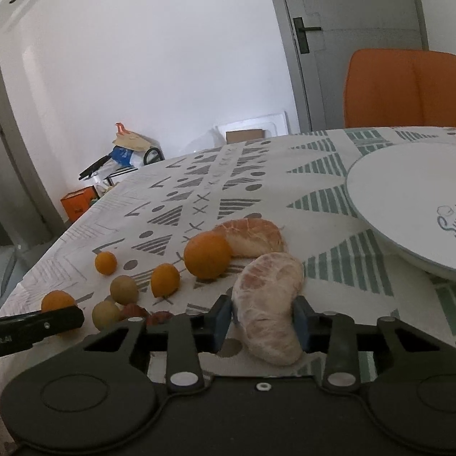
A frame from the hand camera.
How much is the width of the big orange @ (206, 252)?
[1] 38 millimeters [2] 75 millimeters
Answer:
[1] 38 millimeters
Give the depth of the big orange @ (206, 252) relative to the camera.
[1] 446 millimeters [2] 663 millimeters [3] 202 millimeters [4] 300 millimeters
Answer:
[3] 202 millimeters
